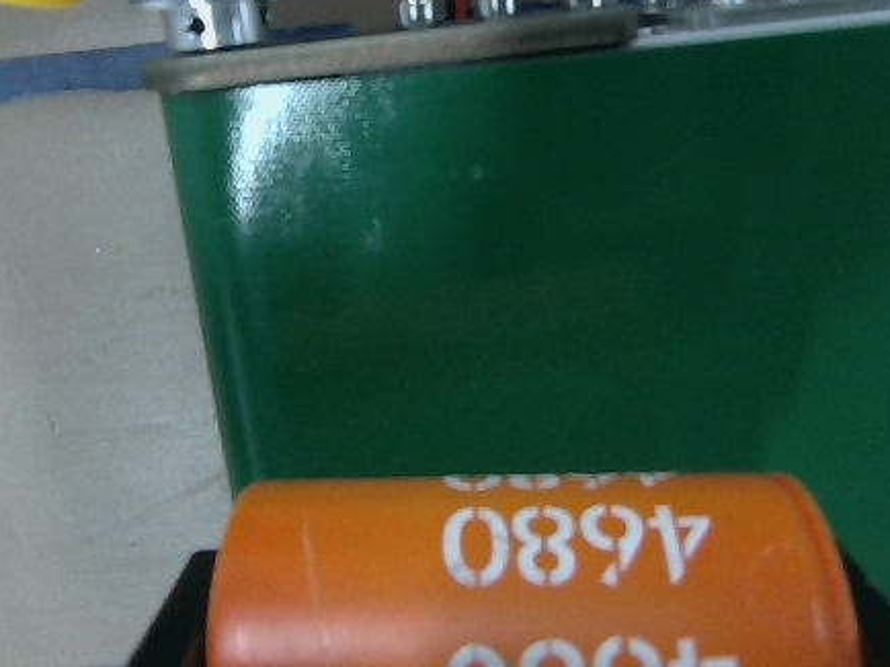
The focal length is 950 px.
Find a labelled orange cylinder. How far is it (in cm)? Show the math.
Position in the image: (577, 594)
Opposite edges: (212, 595), (847, 595)
Size in the image = 847 − 212 = 635 px
True size ≈ 7.9 cm
Depth = focal length × true size / size in the image = 950 × 7.9 / 635 = 11.8 cm
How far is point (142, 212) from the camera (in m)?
0.23
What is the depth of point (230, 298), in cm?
16.4
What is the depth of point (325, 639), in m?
0.12
